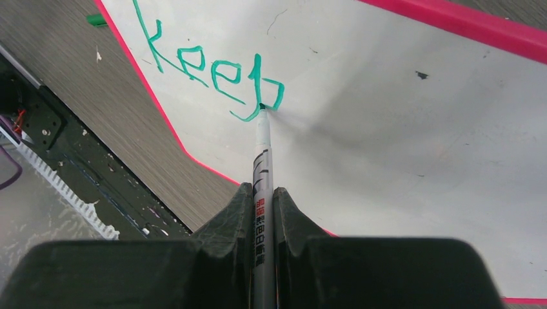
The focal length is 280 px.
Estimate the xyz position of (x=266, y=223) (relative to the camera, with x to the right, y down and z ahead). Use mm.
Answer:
(-1, 26, 110)

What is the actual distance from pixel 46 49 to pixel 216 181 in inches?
13.06

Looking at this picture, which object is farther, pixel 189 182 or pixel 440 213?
pixel 189 182

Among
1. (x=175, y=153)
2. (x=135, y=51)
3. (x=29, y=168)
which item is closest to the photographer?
(x=135, y=51)

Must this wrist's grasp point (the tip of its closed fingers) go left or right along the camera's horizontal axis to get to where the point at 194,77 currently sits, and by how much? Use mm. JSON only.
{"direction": "left", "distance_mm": 49}

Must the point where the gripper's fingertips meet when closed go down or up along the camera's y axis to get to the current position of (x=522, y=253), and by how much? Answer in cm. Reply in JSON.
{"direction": "down", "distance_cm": 4.0}

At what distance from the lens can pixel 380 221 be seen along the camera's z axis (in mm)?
234

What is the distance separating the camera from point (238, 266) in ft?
0.227

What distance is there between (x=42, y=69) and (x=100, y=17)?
0.144m

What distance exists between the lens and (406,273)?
0.105ft

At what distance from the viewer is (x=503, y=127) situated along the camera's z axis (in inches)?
4.36

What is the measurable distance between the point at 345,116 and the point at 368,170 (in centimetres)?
5.1

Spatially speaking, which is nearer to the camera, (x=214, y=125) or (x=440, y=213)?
(x=440, y=213)

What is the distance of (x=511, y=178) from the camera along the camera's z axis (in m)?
0.130

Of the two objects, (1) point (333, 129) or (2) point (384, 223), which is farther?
(2) point (384, 223)

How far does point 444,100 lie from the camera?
0.114 meters

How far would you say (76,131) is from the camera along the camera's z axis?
43.0cm

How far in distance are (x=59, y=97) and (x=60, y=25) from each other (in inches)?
4.14

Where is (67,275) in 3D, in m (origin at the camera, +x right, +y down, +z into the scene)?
(-0.023, 0.014, 0.032)

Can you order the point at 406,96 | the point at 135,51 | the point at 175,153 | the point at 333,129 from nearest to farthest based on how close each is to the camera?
the point at 406,96, the point at 333,129, the point at 135,51, the point at 175,153

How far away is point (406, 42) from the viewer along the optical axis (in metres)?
0.102

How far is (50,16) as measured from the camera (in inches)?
15.84

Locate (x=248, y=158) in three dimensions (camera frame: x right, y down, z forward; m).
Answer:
(-0.021, 0.001, 0.265)

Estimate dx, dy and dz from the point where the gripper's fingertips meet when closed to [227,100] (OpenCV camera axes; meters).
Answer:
(-0.027, -0.059, 0.048)

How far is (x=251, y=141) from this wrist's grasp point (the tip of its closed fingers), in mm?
91

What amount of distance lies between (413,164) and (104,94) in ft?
1.369

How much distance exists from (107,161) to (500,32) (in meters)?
0.469
